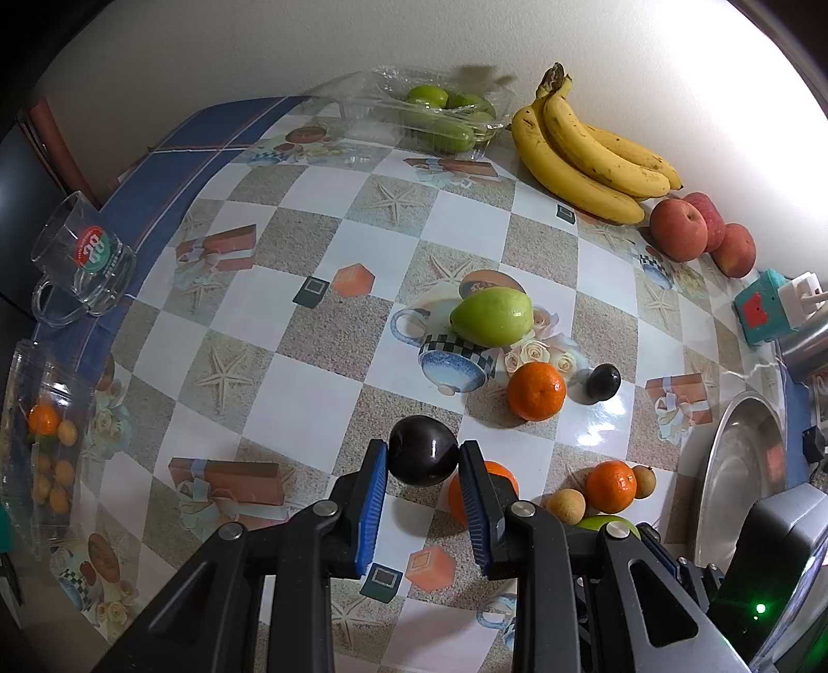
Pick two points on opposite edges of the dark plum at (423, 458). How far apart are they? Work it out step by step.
Physical size ≈ 2.8 cm
Opposite edges: (423, 415), (423, 486)
Apparent size = 486 - 415 = 71 px
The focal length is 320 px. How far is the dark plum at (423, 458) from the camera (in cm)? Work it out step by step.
Distance = focal length × physical size / apparent size = 320 × 2.8 / 71 = 12.6 cm
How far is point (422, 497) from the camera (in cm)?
18.3
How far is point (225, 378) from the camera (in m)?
0.197
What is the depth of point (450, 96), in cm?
28.9
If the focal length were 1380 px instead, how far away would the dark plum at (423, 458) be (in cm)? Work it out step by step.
Distance = focal length × physical size / apparent size = 1380 × 2.8 / 71 = 54.4 cm
